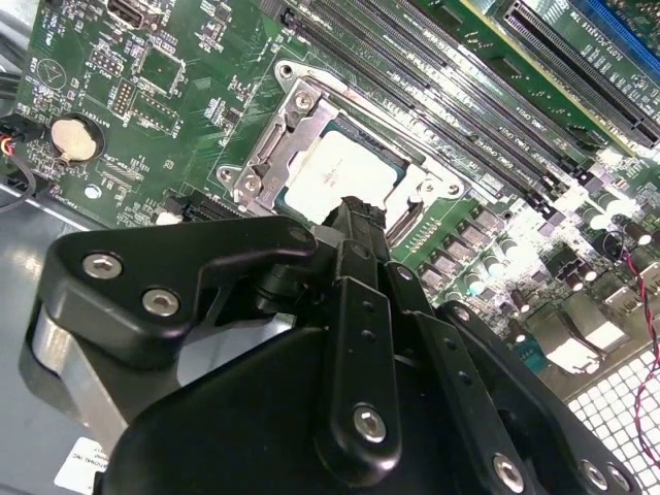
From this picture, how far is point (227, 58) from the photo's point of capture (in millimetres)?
171

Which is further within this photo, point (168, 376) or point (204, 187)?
point (204, 187)

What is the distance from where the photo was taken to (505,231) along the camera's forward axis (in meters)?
0.21

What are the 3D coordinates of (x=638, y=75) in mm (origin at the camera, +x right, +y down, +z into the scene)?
(129, -71, 168)

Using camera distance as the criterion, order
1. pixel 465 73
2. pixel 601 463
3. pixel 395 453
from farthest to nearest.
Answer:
pixel 465 73
pixel 601 463
pixel 395 453

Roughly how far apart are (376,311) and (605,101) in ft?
0.48

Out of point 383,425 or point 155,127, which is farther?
point 155,127

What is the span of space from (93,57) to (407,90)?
0.441ft

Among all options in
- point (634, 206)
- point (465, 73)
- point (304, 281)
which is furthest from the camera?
point (634, 206)

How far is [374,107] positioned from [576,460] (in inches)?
5.68

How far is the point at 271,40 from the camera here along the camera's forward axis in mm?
166

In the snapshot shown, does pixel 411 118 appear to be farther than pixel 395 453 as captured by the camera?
Yes

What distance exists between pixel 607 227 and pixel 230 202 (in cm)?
19.0

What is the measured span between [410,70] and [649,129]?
0.10 m

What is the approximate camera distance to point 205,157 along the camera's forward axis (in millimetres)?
193

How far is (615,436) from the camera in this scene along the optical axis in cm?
18.9

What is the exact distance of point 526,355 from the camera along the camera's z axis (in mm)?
242

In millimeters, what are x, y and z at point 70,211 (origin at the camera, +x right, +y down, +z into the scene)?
(-133, -17, 209)

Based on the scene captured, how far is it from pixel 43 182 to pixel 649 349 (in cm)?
30.9

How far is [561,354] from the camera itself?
20.9cm

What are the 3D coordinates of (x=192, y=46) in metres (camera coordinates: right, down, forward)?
(-0.056, -0.083, 0.169)

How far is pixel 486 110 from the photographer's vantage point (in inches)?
6.94

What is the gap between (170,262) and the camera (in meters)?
0.08
